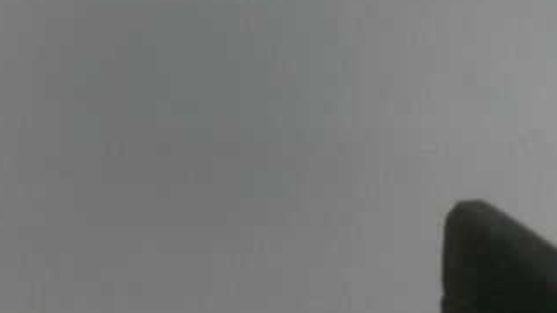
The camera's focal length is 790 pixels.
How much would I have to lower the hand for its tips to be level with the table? 0.115 m.
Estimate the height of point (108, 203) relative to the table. 0.000 m.
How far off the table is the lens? 0.217 m.
